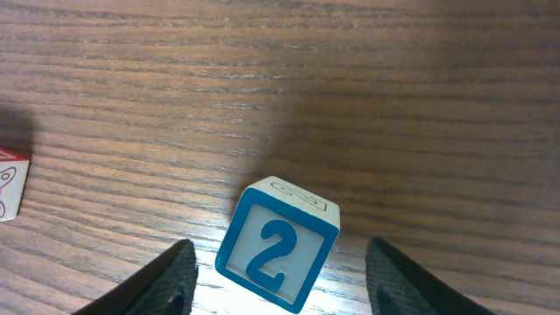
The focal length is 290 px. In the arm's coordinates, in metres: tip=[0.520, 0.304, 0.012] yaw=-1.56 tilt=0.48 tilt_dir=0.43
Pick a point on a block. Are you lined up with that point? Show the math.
Block: at (284, 226)
Going straight down, the gripper lands at: (276, 260)
Error right in the image ≈ 0.005 m
Error up in the image ≈ 0.016 m
Image right, in the arm's axes = (cos(yaw), sin(yaw)) = (cos(-1.56), sin(-1.56)) = (0.011, -1.000)
Image up, in the arm's axes = (-sin(yaw), cos(yaw)) = (1.000, 0.011)
Move = error right * image right + error up * image up = 0.005 * (0.011, -1.000) + 0.016 * (1.000, 0.011) = (0.016, -0.005) m
Target = tip + move = (0.520, 0.304) + (0.016, -0.005) = (0.536, 0.299) m
Length of the move = sqrt(0.016^2 + (-0.005)^2) = 0.017 m
Lined up (within 0.02 m)? 0.017 < 0.02, so yes
